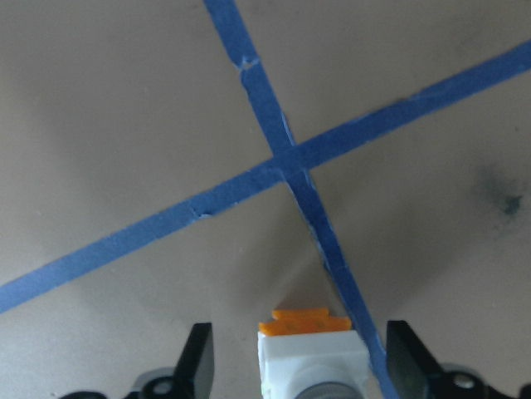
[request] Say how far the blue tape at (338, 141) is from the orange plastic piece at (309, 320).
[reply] 0.07 metres
